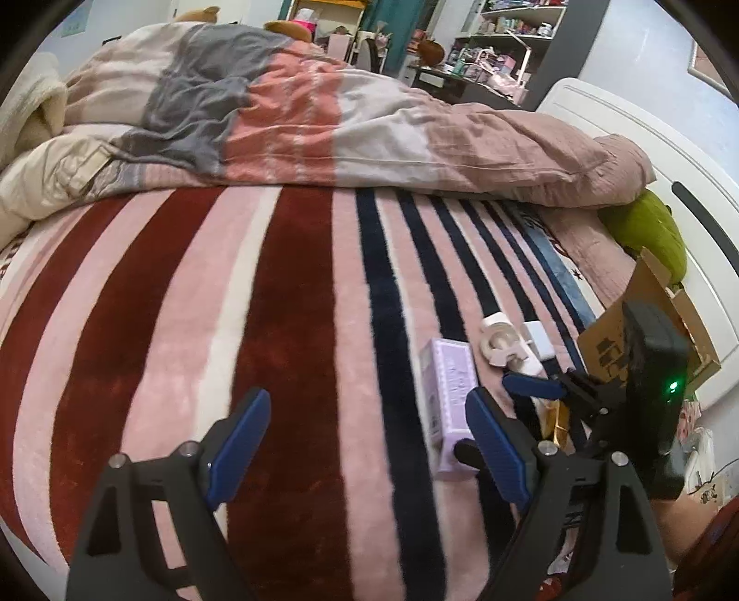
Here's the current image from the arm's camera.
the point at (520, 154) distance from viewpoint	41.3 cm.
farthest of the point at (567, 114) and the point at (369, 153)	The point at (567, 114).
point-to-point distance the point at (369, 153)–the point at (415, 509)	42.3 cm.
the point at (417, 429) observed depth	19.6 cm.
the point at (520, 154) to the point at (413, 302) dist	39.3 cm.
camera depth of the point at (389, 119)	36.4 cm.
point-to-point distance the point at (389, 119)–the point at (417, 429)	42.1 cm.
